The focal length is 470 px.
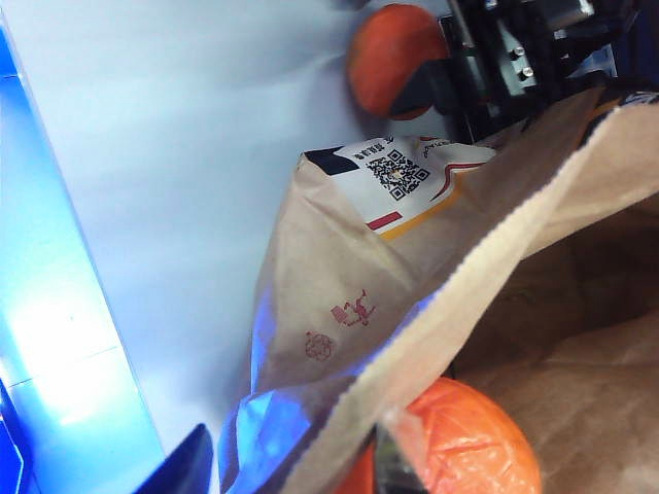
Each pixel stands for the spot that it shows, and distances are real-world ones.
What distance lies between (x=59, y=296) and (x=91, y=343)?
0.105m

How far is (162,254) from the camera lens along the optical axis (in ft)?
0.947

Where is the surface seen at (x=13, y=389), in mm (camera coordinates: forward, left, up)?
(841, 577, -259)

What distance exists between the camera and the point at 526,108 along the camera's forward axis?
9.50 inches

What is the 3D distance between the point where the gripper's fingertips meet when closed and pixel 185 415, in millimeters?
226

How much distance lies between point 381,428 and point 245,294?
0.773 feet

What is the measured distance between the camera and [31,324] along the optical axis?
2.800 ft

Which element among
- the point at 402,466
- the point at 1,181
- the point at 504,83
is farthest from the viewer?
the point at 1,181

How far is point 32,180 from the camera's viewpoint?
85.9 cm

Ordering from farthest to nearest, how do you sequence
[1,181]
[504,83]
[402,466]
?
[1,181]
[504,83]
[402,466]

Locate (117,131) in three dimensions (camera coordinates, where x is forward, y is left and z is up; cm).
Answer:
(27.7, 12.8, 6.7)

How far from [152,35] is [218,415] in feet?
0.797

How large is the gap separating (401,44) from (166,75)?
0.154 metres

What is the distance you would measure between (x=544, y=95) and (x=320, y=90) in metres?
0.166

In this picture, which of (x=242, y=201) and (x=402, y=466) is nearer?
(x=402, y=466)

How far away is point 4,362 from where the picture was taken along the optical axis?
83.5 centimetres

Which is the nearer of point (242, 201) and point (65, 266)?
point (242, 201)

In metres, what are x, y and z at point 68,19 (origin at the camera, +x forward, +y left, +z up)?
(0.266, 0.151, 0.128)

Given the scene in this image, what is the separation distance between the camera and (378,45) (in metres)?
0.319

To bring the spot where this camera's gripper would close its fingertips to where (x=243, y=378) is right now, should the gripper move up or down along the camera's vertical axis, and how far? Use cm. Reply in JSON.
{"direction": "down", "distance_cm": 5.2}

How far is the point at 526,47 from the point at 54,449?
1002 mm

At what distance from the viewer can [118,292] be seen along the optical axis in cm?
27.5

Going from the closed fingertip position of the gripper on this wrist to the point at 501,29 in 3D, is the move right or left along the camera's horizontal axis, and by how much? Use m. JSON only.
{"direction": "right", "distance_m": 0.094}

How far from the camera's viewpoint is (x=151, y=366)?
0.930ft

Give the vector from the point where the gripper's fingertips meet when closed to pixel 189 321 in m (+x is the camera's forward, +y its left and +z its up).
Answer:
(0.201, 0.083, -0.011)

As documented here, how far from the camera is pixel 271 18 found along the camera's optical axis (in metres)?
0.331
